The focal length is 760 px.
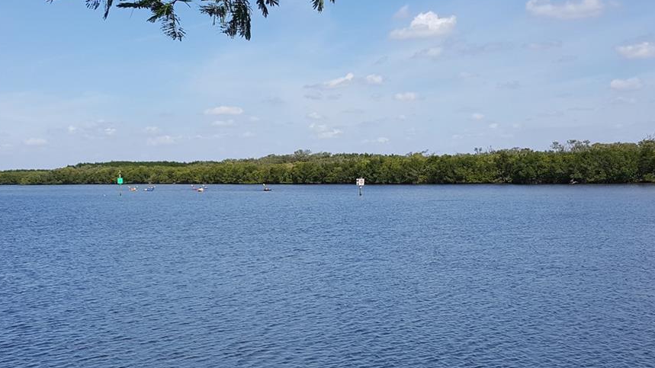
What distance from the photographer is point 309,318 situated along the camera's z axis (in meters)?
20.0

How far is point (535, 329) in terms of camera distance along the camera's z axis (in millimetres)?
18281

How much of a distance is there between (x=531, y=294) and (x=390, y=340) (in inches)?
304

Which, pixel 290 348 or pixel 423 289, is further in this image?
pixel 423 289

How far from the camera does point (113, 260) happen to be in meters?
34.4

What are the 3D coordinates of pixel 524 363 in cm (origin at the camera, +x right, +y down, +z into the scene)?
(391, 358, 1509)

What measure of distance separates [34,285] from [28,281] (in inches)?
46.8

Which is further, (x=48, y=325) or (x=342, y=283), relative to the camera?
(x=342, y=283)

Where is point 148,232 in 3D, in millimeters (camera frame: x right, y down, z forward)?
(-12004, 3284, 51168)

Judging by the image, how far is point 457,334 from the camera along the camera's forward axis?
58.6ft

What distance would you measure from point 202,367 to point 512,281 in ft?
45.8

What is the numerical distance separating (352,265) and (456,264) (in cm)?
418

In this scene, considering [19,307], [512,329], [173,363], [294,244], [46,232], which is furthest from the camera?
[46,232]

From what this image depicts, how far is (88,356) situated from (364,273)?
46.1 feet

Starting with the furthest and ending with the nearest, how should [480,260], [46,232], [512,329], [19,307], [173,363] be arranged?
1. [46,232]
2. [480,260]
3. [19,307]
4. [512,329]
5. [173,363]

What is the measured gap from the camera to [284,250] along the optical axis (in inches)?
1469

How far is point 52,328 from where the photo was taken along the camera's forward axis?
1926 cm

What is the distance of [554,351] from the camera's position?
16.1 m

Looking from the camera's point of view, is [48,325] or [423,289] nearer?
[48,325]

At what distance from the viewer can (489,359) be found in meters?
15.5

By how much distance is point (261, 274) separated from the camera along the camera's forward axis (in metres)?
28.7

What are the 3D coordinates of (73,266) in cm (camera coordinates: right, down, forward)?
(-1084, 353, 3259)

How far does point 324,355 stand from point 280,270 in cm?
1388
